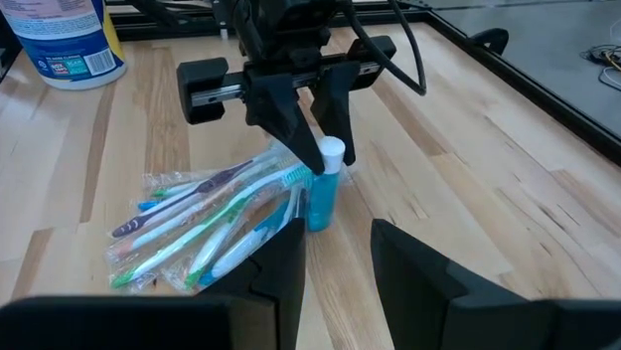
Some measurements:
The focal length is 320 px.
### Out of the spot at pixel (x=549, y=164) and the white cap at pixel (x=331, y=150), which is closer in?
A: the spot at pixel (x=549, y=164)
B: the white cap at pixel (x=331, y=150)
B

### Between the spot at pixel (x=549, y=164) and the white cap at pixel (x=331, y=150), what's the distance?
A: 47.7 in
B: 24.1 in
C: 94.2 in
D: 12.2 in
D

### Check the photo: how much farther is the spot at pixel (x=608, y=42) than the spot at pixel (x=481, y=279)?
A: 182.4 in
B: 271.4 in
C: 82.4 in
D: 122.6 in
D

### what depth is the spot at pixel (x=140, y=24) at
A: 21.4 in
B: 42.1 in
A

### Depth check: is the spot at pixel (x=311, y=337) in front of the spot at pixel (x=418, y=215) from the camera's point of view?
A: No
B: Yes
B

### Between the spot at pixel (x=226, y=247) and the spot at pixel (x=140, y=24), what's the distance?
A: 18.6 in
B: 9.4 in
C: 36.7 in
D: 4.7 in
A

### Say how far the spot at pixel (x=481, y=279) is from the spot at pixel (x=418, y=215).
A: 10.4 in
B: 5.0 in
A

